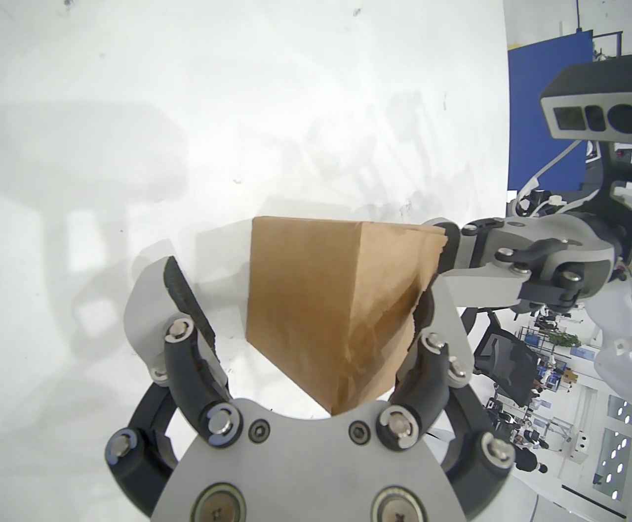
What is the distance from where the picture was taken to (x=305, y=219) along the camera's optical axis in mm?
109

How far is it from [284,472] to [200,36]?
172 millimetres

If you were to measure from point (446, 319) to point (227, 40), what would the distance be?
169 millimetres

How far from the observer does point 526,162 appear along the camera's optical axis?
104.2cm

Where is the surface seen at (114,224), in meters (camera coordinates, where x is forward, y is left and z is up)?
(0.100, 0.085, 0.019)

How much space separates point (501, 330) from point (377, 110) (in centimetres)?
181.2

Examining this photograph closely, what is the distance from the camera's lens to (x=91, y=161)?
0.091 metres

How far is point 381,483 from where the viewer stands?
5.0 cm

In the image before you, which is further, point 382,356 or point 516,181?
point 516,181

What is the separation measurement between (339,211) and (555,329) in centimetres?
891.3

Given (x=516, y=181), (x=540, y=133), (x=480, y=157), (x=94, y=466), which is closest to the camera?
(x=94, y=466)

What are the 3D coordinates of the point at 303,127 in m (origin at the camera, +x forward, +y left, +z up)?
(0.151, 0.003, 0.091)

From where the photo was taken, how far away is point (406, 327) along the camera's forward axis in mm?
120

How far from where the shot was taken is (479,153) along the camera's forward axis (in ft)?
1.167

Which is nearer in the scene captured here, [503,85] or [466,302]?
[466,302]

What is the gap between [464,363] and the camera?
0.080m

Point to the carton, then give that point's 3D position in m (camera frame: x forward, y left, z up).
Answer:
(316, 306), at (0.102, -0.004, -0.017)

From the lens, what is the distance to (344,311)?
9.1 centimetres
